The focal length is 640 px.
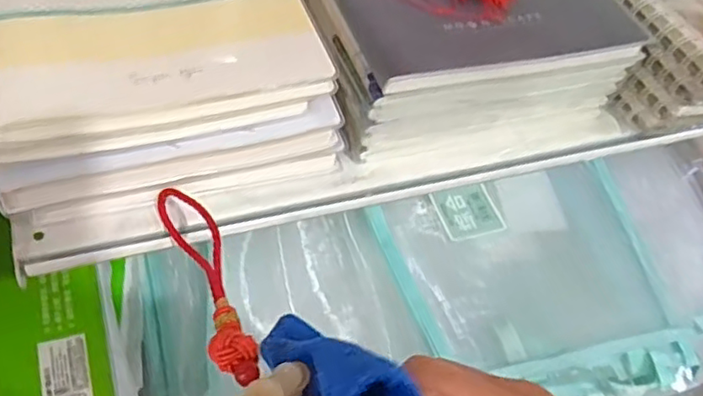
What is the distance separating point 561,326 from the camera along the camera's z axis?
0.577 m

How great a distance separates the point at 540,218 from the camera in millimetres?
639

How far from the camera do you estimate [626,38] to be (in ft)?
1.363

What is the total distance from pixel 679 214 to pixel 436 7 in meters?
0.378

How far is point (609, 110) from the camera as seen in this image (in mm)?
479

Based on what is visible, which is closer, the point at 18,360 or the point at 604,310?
the point at 18,360

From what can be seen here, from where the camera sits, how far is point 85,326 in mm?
463

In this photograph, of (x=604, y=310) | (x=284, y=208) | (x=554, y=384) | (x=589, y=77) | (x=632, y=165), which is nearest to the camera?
(x=284, y=208)

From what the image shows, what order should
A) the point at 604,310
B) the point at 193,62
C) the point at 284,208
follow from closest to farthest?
the point at 193,62, the point at 284,208, the point at 604,310

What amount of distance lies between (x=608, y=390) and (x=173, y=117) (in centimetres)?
41.8

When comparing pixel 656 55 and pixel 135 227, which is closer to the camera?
pixel 135 227

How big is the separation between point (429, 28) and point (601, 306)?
1.090 feet

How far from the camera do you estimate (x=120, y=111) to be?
310mm

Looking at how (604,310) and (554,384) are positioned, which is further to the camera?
(604,310)

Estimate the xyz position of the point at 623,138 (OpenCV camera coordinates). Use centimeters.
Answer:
(18.6, -4.3, 47.4)

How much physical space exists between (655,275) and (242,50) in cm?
45.2

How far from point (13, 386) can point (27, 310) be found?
5.6cm

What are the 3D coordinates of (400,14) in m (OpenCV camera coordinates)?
(0.029, -0.113, 0.393)

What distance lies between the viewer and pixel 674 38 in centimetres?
43.5

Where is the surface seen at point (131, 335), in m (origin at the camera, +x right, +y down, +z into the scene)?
(-0.176, 0.110, 0.496)

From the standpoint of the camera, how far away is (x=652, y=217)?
0.646 m

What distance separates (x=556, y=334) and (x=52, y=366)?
403 millimetres

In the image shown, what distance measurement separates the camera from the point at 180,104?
32.4cm
